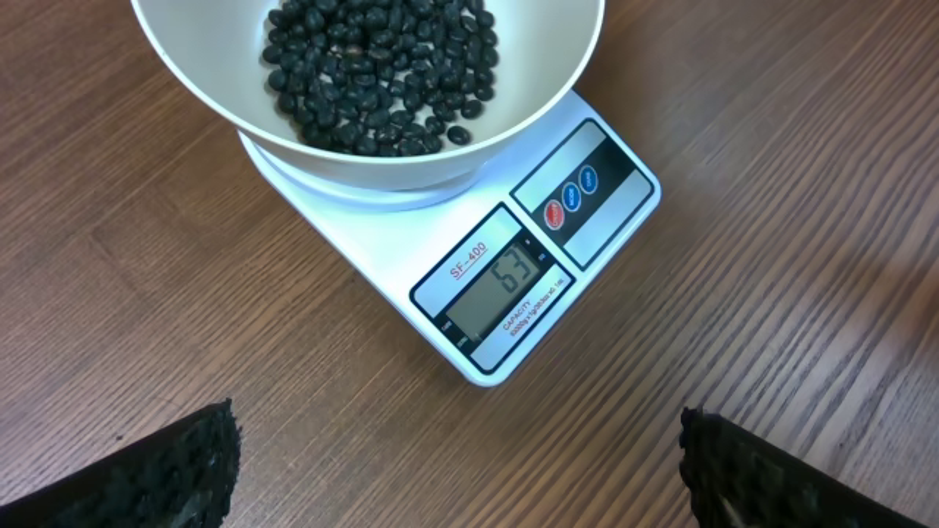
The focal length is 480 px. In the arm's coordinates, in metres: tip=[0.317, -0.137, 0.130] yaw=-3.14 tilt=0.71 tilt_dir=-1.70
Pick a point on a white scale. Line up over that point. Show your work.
White scale: pixel (480, 250)
Where the gripper would land: (434, 404)
Error right in the image ~ 0.019 m
Error up in the image ~ 0.074 m
Image right, in the arm's axes = (cos(yaw), sin(yaw)) = (cos(-3.14), sin(-3.14)) = (-1.000, -0.002)
Image up, in the arm's axes = (-sin(yaw), cos(yaw)) = (0.002, -1.000)
Move = error right * image right + error up * image up = 0.019 * (-1.000, -0.002) + 0.074 * (0.002, -1.000) = (-0.019, -0.074) m
Target = tip + move = (0.317, -0.137) + (-0.019, -0.074) = (0.298, -0.211) m
Distance to move = sqrt((-0.019)**2 + (-0.074)**2) = 0.076 m
Lined up to begin with (within 0.02 m)? 0.076 >= 0.02, so no
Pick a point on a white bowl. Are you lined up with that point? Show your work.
White bowl: pixel (207, 34)
Where the gripper would land: (434, 404)
Error right in the image ~ -0.098 m
Error up in the image ~ 0.143 m
Image right, in the arm's axes = (cos(yaw), sin(yaw)) = (cos(-3.14), sin(-3.14)) = (-1.000, -0.002)
Image up, in the arm's axes = (-sin(yaw), cos(yaw)) = (0.002, -1.000)
Move = error right * image right + error up * image up = -0.098 * (-1.000, -0.002) + 0.143 * (0.002, -1.000) = (0.098, -0.143) m
Target = tip + move = (0.317, -0.137) + (0.098, -0.143) = (0.415, -0.280) m
Distance to move = sqrt(0.098**2 + (-0.143)**2) = 0.173 m
Lined up (within 0.02 m)? 0.173 >= 0.02, so no
